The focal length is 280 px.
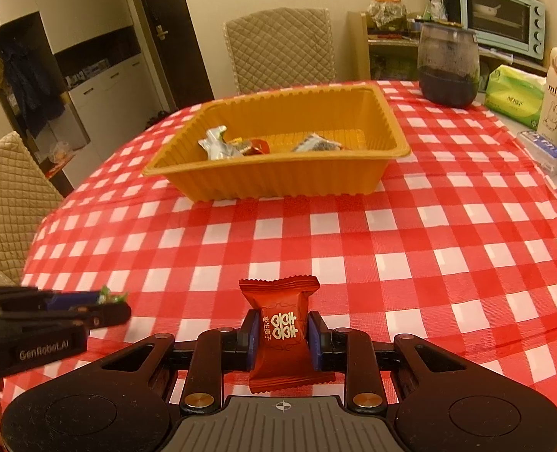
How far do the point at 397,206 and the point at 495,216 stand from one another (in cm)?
11.2

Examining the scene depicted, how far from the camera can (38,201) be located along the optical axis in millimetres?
749

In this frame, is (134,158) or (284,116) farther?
(134,158)

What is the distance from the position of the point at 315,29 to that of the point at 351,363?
1.220m

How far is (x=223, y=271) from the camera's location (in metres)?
0.255

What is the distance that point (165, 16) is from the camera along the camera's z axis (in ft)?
7.544

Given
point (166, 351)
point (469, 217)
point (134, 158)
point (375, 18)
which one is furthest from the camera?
point (375, 18)

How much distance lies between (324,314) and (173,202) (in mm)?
241

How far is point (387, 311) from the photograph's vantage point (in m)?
0.196

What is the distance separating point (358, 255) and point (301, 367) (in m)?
0.137

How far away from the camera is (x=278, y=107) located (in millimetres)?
408

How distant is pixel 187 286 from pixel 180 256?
42 millimetres

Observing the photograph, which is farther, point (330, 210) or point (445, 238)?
point (330, 210)

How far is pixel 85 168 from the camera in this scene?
1.874 metres

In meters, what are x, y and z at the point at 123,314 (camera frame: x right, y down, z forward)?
(-0.121, 0.066, 0.192)

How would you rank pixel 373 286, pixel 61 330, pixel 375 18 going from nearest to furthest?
pixel 61 330, pixel 373 286, pixel 375 18

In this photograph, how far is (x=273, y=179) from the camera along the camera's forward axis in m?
0.287

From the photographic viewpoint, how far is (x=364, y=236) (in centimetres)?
25.3

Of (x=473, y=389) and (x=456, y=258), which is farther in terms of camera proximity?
(x=456, y=258)

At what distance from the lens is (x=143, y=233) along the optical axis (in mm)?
319

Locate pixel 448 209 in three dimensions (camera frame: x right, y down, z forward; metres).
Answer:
(0.174, -0.020, 0.257)

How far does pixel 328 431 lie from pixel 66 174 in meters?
2.327

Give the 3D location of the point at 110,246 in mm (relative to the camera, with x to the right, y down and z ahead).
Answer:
(-211, 22, 316)
